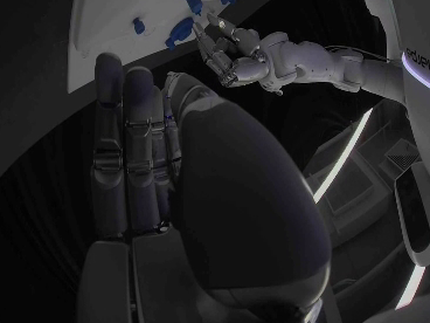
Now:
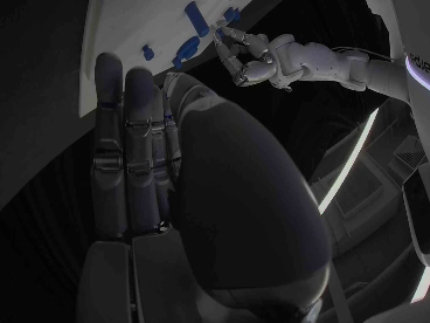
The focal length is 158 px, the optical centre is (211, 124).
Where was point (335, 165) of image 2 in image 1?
[327, 162]
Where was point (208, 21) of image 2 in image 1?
[203, 0]
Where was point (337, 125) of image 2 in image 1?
[330, 122]
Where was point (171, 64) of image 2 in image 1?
[164, 46]
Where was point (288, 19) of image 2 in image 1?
[285, 12]
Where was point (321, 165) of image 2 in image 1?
[313, 161]
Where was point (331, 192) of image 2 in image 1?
[321, 188]
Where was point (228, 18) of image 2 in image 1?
[224, 1]
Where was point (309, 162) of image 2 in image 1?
[300, 157]
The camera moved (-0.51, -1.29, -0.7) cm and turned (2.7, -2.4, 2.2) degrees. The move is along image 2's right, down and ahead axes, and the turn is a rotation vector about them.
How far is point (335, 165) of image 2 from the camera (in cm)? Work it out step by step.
Same point in image 1: (327, 162)
Lens distortion: too large to triangulate
Estimated depth ≈ 232.5 cm
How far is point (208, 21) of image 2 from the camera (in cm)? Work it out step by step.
Same point in image 1: (203, 0)
Lens distortion: too large to triangulate
Estimated depth ≈ 30.0 cm
